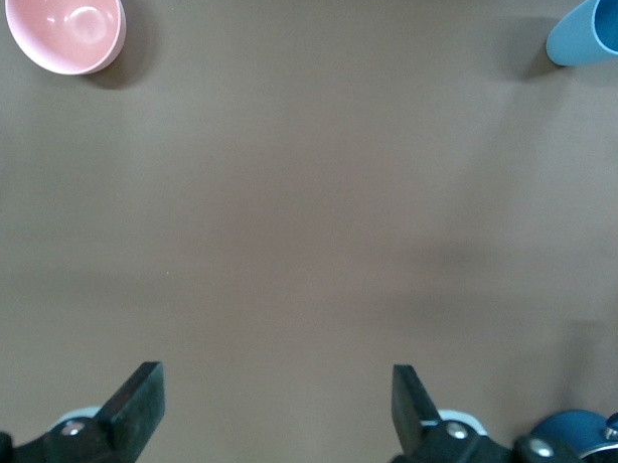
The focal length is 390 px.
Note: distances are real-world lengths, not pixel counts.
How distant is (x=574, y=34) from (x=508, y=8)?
0.302ft

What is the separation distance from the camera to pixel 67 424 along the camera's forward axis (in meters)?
0.104

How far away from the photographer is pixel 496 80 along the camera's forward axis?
519 mm

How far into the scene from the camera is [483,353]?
59.2 cm

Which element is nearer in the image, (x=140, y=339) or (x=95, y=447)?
(x=95, y=447)

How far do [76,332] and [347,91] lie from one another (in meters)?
0.540

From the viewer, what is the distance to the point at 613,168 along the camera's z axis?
539 mm

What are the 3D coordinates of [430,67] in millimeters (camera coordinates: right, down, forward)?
(161, -218, 517)

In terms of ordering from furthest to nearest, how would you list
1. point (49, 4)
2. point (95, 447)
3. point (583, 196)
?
point (583, 196)
point (49, 4)
point (95, 447)

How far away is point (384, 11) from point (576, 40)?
22.9 centimetres

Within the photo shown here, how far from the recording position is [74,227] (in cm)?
56.2

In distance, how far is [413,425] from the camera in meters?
0.119

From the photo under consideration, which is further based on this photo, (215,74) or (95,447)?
(215,74)

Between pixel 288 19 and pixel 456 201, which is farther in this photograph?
pixel 456 201

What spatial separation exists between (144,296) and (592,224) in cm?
66.2

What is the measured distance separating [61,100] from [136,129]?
10.8 cm

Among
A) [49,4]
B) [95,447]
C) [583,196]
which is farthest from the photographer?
[583,196]

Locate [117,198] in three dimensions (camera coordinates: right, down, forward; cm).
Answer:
(-27.4, -4.7, 55.4)

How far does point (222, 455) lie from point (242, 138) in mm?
506

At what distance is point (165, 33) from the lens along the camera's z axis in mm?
512

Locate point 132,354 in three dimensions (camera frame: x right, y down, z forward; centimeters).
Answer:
(-27.4, 19.1, 59.9)

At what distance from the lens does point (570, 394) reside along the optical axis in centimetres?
60.4

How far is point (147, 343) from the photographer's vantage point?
1.954 feet
